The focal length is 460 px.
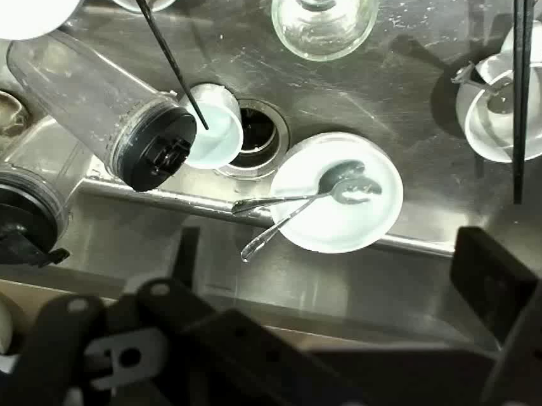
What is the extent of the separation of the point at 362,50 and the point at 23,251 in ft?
1.366

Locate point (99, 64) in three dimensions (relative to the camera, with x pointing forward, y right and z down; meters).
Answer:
(0.468, -0.176, -0.142)

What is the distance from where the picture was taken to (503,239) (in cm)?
65.8

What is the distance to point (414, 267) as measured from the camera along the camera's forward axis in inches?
26.54

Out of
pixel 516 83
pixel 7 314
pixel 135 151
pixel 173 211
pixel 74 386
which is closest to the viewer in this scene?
pixel 74 386

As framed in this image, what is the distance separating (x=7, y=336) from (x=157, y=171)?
260mm

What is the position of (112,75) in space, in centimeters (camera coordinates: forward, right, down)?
(46.2, -16.1, -12.9)

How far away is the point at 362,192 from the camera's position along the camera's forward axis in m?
0.600

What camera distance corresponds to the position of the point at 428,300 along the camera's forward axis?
2.061 feet

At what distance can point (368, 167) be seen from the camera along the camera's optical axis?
582 mm

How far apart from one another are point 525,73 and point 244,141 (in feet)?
1.040

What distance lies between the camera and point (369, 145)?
0.551 metres

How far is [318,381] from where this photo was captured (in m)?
0.077

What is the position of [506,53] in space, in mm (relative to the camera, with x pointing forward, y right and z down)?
(474, 232, -148)

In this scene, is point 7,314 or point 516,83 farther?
point 7,314

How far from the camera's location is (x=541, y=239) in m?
0.644

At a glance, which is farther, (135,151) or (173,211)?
(173,211)

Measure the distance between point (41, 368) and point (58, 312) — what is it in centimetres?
1.9

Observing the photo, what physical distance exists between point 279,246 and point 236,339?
57.7 cm

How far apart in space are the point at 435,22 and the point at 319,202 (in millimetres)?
249

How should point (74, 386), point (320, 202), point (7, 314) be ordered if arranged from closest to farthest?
point (74, 386) → point (7, 314) → point (320, 202)

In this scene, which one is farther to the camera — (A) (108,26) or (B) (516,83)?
(A) (108,26)

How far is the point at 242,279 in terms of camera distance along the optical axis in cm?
61.6
